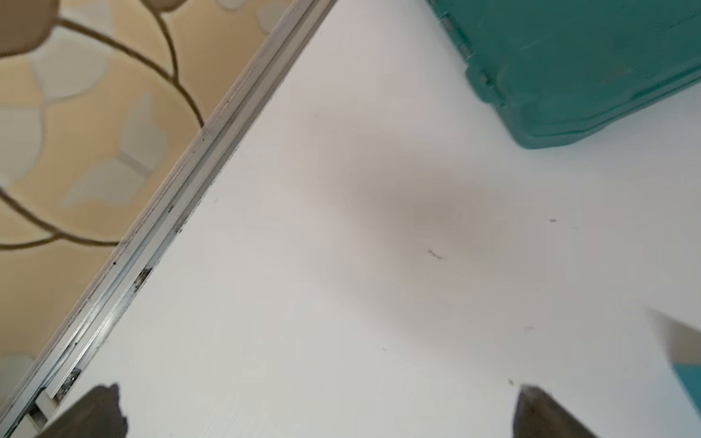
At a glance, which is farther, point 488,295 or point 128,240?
point 128,240

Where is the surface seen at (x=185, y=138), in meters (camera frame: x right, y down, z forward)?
(-0.149, -0.068, 0.344)

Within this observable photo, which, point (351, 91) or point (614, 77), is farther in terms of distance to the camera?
point (351, 91)

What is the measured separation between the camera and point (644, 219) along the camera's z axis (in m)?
0.24

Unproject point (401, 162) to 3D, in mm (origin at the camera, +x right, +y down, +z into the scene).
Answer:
(34, -38, 277)

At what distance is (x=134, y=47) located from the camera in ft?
0.87

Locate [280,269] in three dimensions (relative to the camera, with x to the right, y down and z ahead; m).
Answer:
(-0.048, 0.031, 0.270)

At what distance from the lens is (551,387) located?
0.23m

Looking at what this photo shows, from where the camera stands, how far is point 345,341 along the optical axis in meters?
0.25

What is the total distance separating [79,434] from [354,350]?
18.2cm

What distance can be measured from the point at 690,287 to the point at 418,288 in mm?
141

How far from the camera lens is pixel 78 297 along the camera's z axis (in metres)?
0.33

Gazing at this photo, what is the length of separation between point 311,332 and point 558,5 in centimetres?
23.2

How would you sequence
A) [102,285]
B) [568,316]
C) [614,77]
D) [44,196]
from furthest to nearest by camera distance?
[102,285], [44,196], [568,316], [614,77]

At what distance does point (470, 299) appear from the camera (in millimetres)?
247

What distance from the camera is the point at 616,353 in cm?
22.9

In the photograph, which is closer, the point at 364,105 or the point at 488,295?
the point at 488,295

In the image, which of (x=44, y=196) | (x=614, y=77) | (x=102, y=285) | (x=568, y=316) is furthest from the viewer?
(x=102, y=285)

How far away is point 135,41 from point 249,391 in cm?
23.5

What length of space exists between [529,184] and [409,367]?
5.06 inches

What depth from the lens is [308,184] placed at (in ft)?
0.93

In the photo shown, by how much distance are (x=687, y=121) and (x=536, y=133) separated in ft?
0.32

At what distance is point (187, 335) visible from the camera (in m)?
0.27
